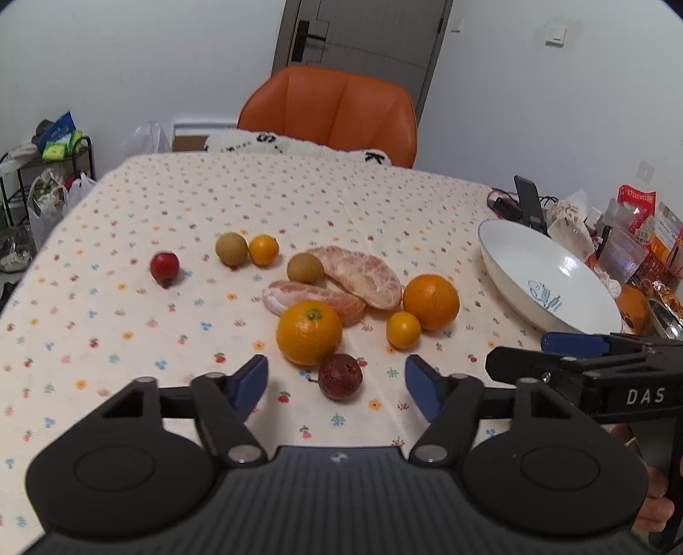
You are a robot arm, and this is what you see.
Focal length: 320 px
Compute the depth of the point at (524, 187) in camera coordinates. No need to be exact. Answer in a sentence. The z-distance from the camera to the point at (524, 187) is 0.46 metres.
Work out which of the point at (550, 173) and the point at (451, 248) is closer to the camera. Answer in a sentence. Comparing how far the point at (550, 173) and the point at (451, 248) are from the camera, the nearer is the point at (451, 248).
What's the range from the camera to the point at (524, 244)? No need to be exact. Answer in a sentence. The camera is separated from the point at (524, 244) by 0.36 metres.
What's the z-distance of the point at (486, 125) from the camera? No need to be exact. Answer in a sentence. Relative to the camera, the point at (486, 125) sits at a depth of 1.17 metres.
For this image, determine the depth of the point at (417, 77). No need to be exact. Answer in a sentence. Relative to the camera, the point at (417, 77) sits at a depth of 1.48 metres.
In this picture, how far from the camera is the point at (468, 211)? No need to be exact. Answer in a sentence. The point at (468, 211) lies at roughly 0.46 metres from the camera.
